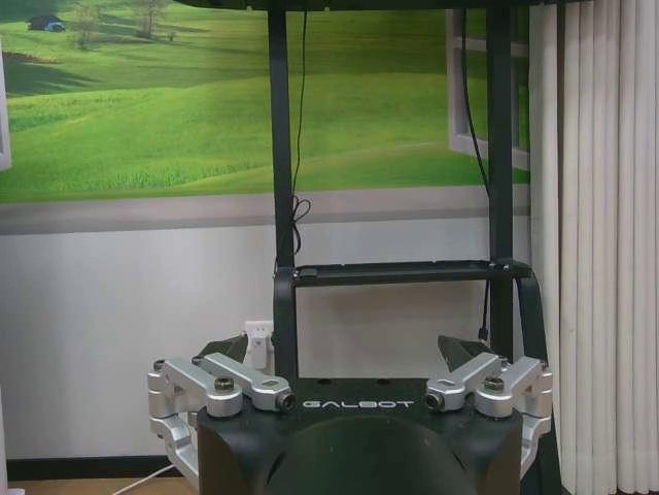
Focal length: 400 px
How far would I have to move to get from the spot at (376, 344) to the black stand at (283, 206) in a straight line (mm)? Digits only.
459

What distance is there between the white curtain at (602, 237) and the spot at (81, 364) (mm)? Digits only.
1378

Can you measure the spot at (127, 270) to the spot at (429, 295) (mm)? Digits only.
825

